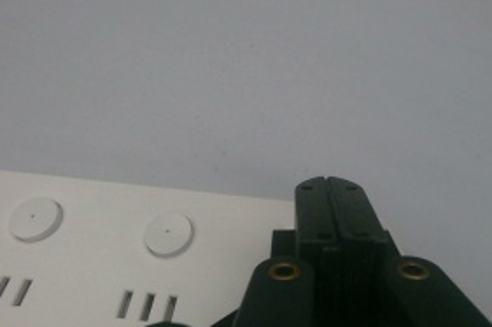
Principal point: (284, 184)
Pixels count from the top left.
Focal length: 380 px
> x, y, z in inches of the round button relative to the camera (x right, y down, z forward)?
(-1.4, 0.6, 4.5)
> in camera coordinates (x right, y down, z forward), what is the position of the power strip? use inches.
(-2.4, 1.0, 4.3)
